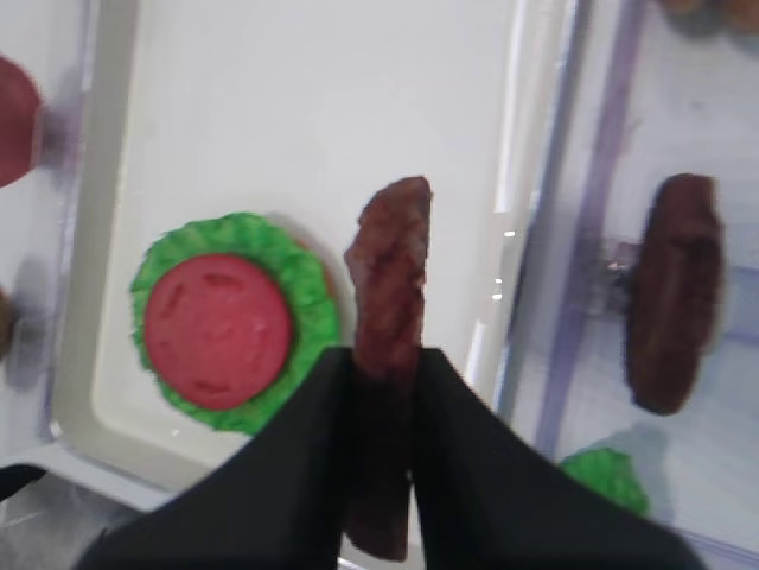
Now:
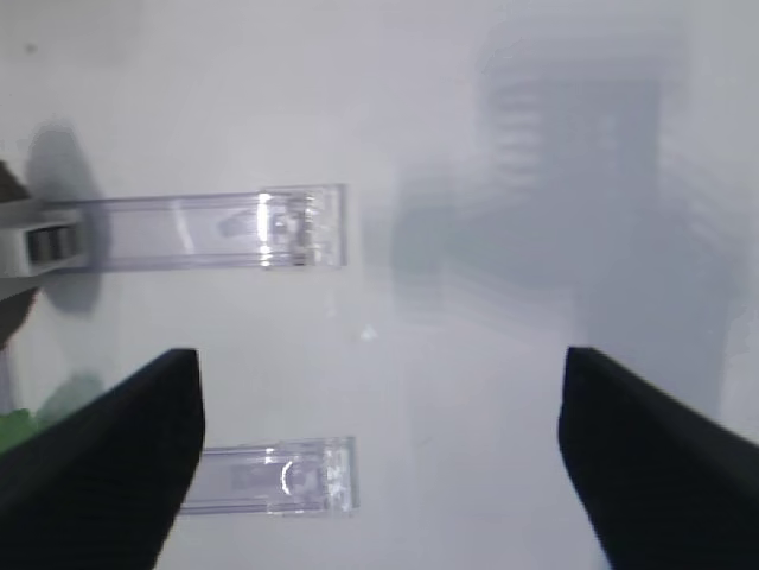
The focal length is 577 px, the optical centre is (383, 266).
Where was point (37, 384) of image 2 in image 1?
[587, 422]
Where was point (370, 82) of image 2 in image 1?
out of view
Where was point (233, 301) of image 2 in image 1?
out of view
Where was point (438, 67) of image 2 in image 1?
out of view
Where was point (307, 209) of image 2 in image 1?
out of view
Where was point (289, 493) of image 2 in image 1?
out of view
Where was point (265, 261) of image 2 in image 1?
out of view
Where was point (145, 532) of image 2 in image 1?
on the gripper
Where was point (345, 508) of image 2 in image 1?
out of view
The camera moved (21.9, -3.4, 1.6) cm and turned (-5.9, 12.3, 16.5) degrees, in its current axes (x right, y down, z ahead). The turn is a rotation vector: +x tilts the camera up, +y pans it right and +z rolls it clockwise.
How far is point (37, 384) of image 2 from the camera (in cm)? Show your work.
In image 1: (587, 422)
Lens distortion: small
With the camera's turn undone = (587, 422) rotated by (5.9, -12.3, -16.5) degrees = (479, 311)
Shift in x = 479 − 37 = 442 px
Pixels from centre = 479 − 383 = 96 px
Depth = (focal length × move right − pixels from centre × move ahead) ÷ shift = (577 × 21.9 − 96 × 1.6) ÷ 442 = (12636.3 − 153.6) ÷ 442 = 12482.7 ÷ 442 = 28.2 cm
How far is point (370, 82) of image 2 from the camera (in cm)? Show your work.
In image 1: out of view, so can't triangulate
Depth ≈ 25.2 cm
